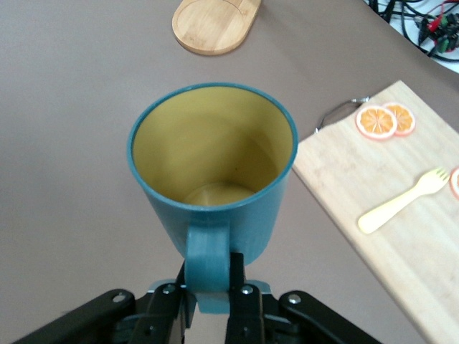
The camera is 38.3cm above the work surface.
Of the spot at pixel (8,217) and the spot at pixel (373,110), the spot at pixel (373,110) is higher.
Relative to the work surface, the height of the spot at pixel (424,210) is 1.6cm.
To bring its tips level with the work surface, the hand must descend 20.7cm.
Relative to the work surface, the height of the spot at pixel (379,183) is 1.6cm.
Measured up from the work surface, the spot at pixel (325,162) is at 1.6cm.
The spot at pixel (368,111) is 2.2cm above the work surface.
